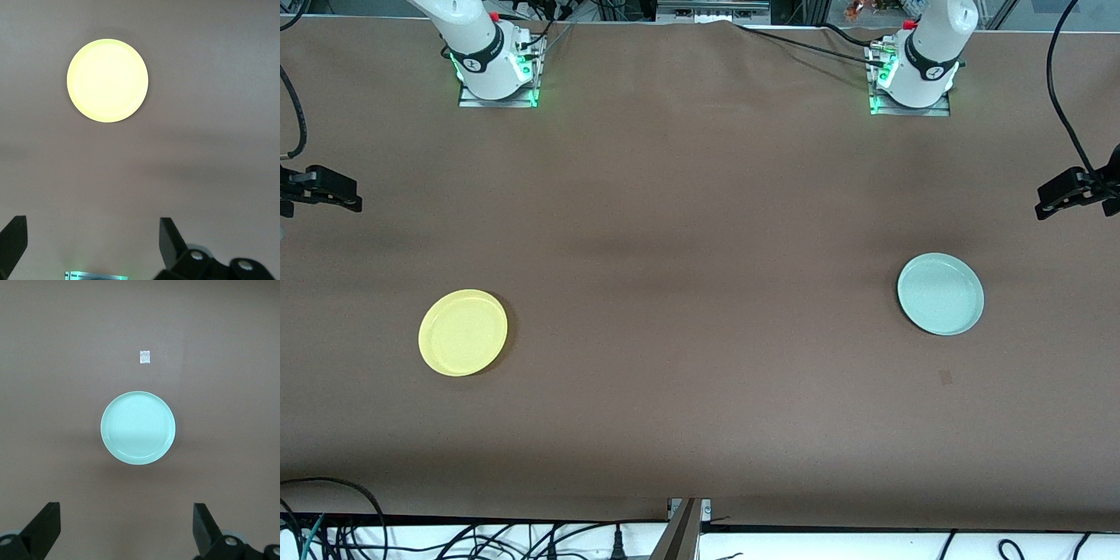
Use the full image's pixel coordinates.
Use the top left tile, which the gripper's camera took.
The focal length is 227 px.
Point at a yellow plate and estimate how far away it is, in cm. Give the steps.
Position in the image: (108, 80)
Opposite edges: (78, 51), (136, 109)
Apparent span = √((136 − 78)² + (109 − 51)²) = 82 px
Actual span ≈ 18.6 cm
Depth = focal length × actual span / apparent span = 227 × 18.6 / 82 = 51.5 cm
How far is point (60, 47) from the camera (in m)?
0.507
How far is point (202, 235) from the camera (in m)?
0.635
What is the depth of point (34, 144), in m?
0.572
